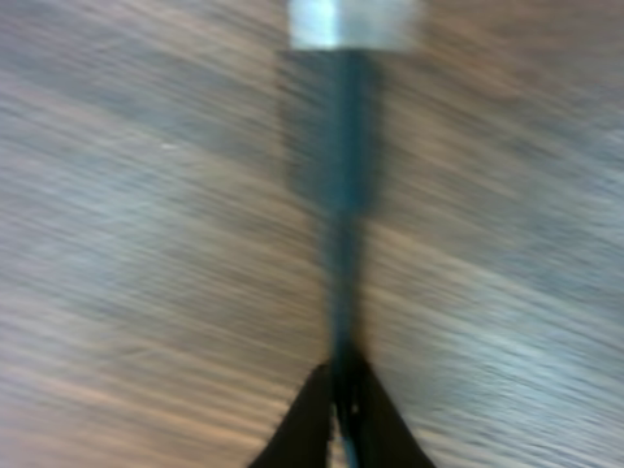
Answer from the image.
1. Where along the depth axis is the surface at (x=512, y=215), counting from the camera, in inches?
2.8 in
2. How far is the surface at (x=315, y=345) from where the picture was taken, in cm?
9.2 cm
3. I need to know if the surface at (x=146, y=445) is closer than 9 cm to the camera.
no
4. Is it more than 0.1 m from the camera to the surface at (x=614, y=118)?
no
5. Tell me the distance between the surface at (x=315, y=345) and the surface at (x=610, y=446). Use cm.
7.6 cm
